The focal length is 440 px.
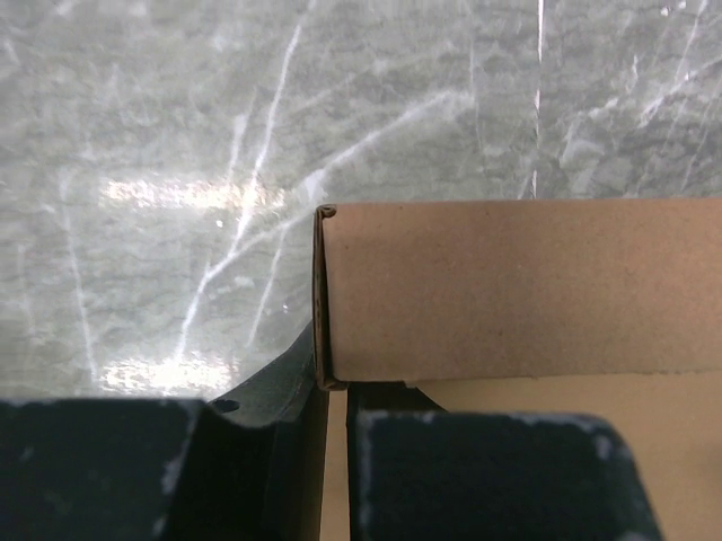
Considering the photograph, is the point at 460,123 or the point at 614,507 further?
the point at 460,123

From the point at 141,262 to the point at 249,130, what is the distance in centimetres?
7.9

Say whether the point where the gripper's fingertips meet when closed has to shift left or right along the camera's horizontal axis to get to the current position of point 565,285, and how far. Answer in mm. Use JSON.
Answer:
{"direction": "right", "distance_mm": 47}

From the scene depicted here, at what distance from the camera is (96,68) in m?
0.195

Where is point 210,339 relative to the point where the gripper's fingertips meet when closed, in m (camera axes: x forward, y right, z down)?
(0.060, -0.065, 0.014)

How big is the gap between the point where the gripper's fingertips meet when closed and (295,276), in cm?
7.0

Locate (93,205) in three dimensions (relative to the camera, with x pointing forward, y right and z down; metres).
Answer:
(0.198, -0.121, -0.031)

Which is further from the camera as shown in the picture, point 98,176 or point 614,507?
point 98,176

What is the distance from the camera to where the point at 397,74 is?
21.2 cm

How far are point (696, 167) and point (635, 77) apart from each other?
6.0cm

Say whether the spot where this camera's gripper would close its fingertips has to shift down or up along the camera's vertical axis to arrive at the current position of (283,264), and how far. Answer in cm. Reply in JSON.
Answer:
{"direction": "up", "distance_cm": 2.2}

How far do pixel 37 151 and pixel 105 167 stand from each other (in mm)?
29

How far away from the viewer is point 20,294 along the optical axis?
0.197m

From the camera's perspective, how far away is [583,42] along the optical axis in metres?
0.224

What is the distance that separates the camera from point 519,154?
223mm

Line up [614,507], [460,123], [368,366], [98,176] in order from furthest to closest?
1. [460,123]
2. [98,176]
3. [368,366]
4. [614,507]

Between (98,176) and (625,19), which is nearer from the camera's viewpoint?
(98,176)

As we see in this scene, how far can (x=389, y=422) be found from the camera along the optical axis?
0.033 metres

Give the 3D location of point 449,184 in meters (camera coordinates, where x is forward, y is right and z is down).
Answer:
(0.219, 0.045, -0.044)

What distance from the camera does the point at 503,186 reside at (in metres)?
0.223

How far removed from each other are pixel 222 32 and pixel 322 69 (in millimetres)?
48

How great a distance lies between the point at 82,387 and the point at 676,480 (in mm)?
286

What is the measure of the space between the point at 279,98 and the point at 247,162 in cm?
3.4

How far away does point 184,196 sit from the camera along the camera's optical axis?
203 millimetres

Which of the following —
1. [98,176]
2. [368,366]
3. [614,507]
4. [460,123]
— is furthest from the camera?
[460,123]

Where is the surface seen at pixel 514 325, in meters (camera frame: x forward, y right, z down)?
(0.087, 0.031, 0.010)

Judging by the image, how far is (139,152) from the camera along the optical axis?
0.655 feet
